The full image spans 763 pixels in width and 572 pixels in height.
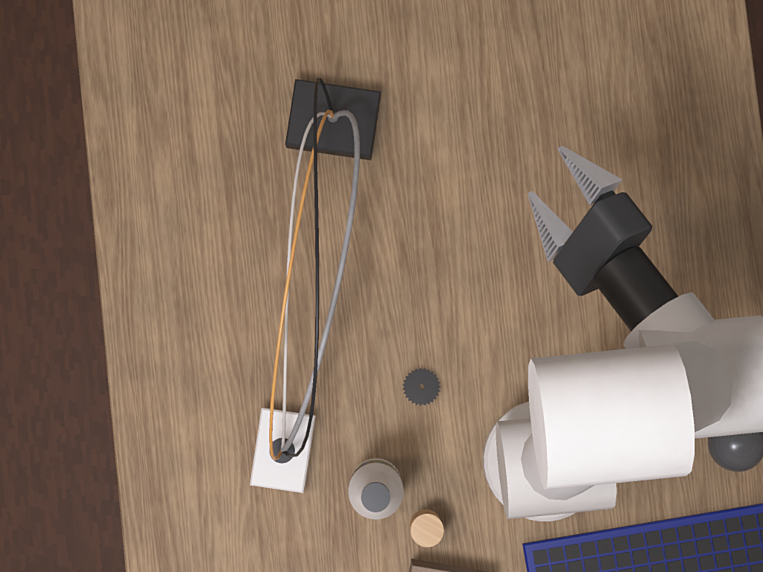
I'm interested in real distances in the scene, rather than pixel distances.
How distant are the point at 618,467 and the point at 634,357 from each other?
0.288 feet

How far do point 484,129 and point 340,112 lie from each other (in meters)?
0.182

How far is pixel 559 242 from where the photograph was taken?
1.456 m

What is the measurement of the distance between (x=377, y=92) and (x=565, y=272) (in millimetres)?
421

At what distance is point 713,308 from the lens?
176.7 centimetres

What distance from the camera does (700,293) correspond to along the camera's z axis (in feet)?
5.802

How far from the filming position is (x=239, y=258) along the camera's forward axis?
1.770m

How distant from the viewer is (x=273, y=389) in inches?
62.84

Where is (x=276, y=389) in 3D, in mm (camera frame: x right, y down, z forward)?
(-124, 123, 1759)

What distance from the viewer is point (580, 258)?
1.417 m

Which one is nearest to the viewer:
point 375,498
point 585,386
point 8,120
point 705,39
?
point 585,386

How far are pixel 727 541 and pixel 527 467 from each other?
35.0 centimetres

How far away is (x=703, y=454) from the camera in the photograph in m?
1.755

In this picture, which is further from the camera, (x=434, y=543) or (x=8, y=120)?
(x=8, y=120)

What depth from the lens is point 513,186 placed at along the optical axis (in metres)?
1.777

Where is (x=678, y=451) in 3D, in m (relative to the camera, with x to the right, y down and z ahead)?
(0.232, 0.129, 1.160)

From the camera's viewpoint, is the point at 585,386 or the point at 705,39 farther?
the point at 705,39

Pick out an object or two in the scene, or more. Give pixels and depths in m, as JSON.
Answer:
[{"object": "gear", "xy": [416, 392], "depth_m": 1.752}, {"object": "bottle", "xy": [375, 488], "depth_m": 1.522}]
